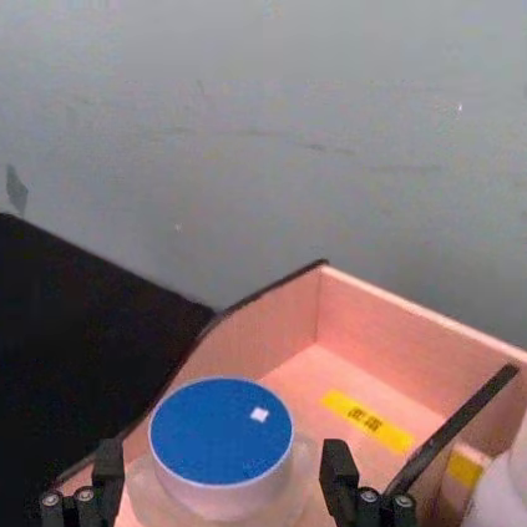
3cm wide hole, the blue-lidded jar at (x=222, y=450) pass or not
no

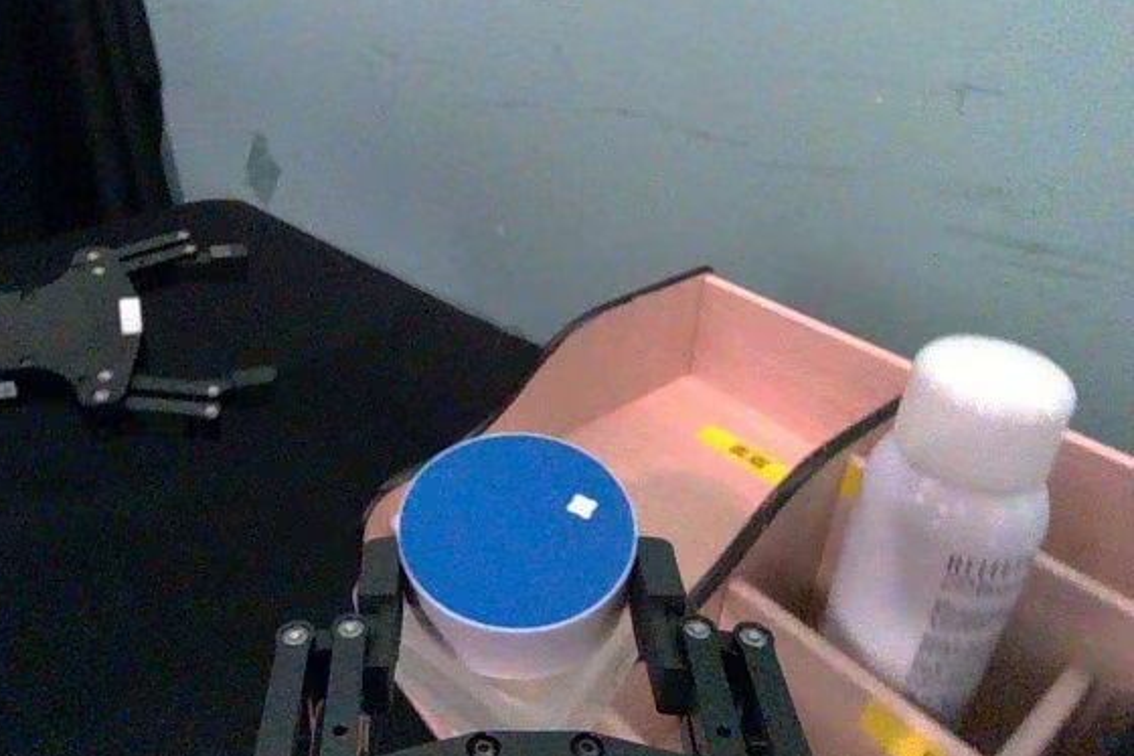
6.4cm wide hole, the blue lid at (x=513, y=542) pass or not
yes

